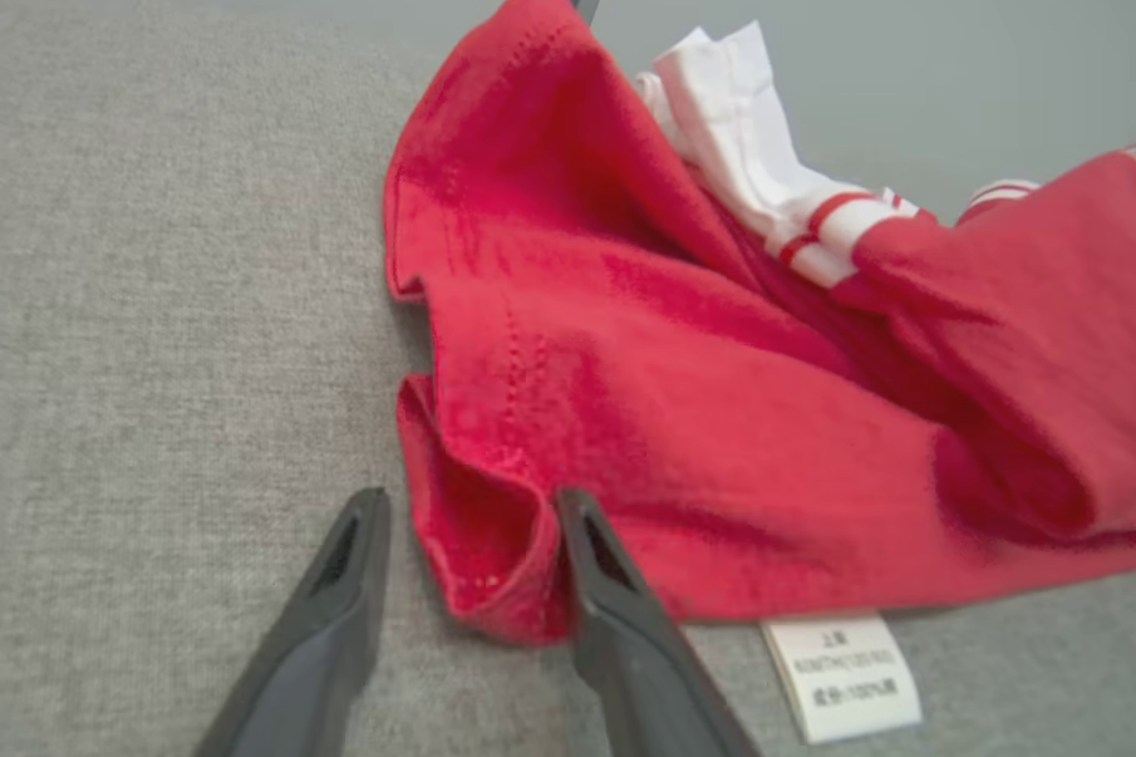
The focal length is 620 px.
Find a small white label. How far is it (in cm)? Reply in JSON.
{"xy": [840, 658], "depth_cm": 10.9}
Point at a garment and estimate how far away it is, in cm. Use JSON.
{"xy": [952, 423], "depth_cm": 13.0}
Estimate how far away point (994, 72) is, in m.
0.662
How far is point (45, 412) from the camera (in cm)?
9.5
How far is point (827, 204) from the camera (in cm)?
13.8
